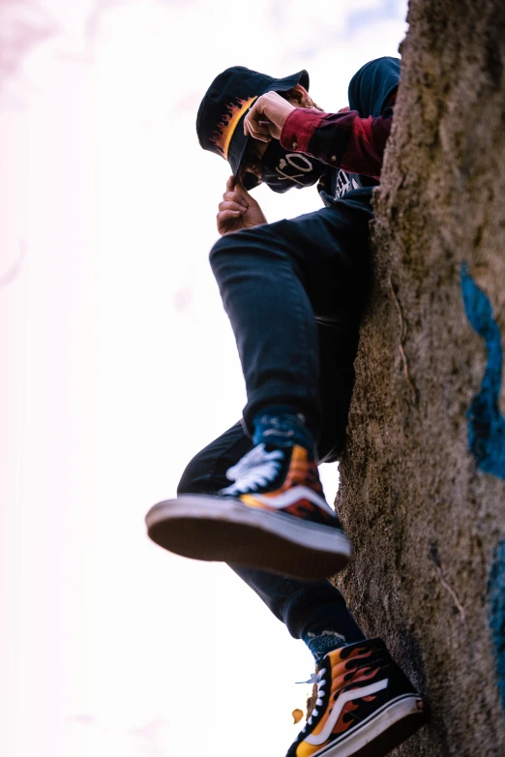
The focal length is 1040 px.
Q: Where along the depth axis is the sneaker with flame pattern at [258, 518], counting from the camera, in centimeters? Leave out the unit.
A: 140.1
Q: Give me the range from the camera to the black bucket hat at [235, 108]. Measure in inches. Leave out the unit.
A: 91.1
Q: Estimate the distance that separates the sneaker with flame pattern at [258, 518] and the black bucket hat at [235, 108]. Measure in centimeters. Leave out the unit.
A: 120.5
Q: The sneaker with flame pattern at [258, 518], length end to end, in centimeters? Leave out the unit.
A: 26.6
